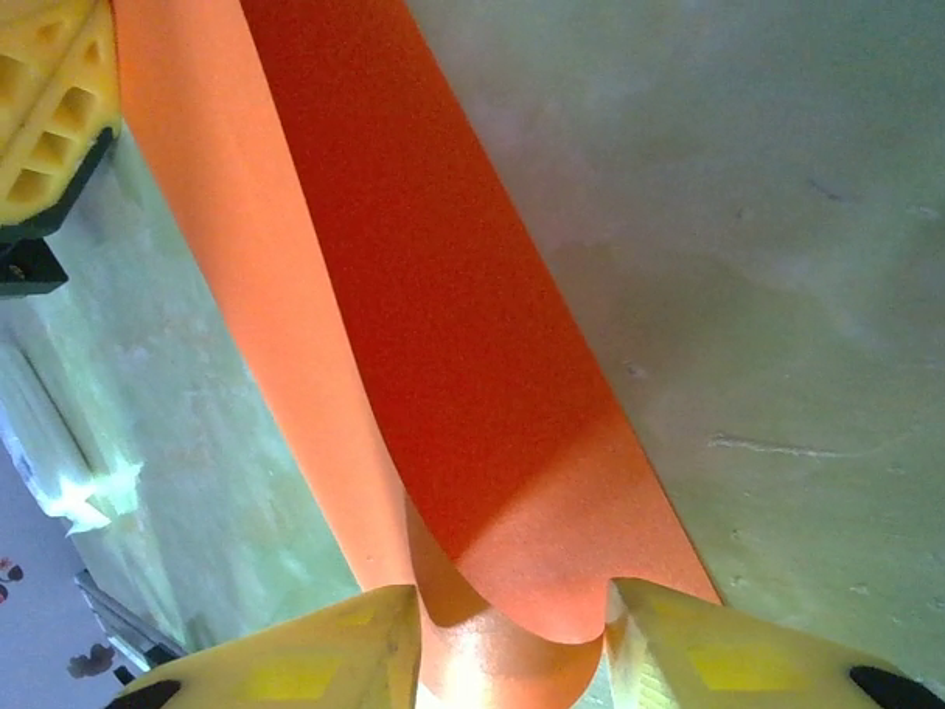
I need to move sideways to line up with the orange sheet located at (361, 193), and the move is 2.6 cm to the left.
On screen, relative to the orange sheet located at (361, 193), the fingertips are lower.
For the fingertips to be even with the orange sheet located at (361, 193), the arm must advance 3.9 cm.
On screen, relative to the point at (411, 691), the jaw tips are higher.
